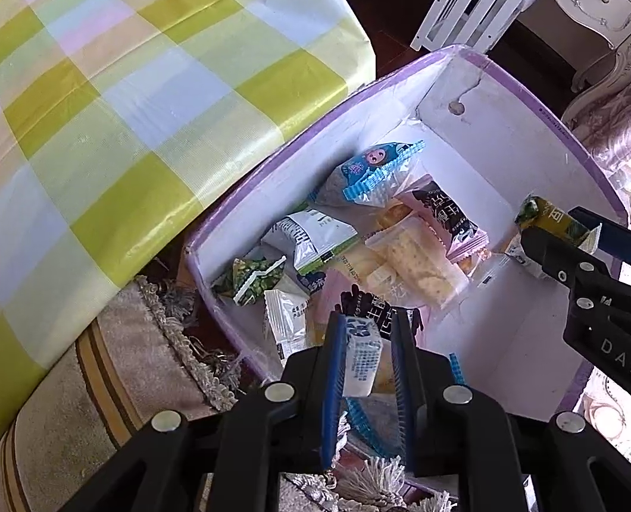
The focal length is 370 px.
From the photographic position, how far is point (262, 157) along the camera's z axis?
185mm

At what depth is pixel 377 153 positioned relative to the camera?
0.915ft

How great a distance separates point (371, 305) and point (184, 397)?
0.14 m

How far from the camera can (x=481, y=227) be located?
1.150 feet

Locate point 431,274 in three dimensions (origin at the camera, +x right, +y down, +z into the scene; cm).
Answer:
(8.6, 1.4, 26.4)

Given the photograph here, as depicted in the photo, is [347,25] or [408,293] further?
[408,293]

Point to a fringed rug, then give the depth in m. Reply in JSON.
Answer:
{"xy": [140, 398], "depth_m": 0.126}

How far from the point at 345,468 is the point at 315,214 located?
0.18m

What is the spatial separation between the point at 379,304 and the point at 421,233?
0.223ft

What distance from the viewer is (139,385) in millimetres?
131

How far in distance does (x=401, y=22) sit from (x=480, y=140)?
1.10 m

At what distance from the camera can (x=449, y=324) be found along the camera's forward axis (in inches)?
12.08

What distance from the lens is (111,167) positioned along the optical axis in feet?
0.52

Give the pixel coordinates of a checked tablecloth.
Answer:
[69,77]

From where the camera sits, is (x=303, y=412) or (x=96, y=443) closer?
(x=303, y=412)

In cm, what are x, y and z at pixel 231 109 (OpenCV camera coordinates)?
(-4.6, -7.6, 18.0)

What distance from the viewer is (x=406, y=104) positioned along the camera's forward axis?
324mm

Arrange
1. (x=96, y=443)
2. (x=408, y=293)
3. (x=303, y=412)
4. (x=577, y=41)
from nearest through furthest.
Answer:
1. (x=303, y=412)
2. (x=96, y=443)
3. (x=408, y=293)
4. (x=577, y=41)

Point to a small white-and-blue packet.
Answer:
[362, 356]

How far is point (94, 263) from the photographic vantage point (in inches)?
5.69
